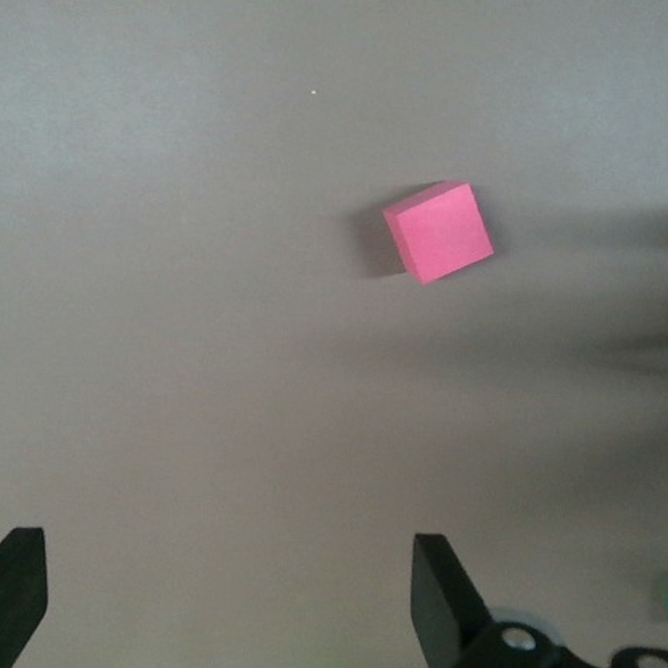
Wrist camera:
- depth from camera for the pink cube
- ~47.7 cm.
- Seen from my wrist camera, is the pink cube above or below my line, and how far?
- Up 11.4 cm.
- how far left-right is the pink cube relative to the hand
- Right 13.8 cm.
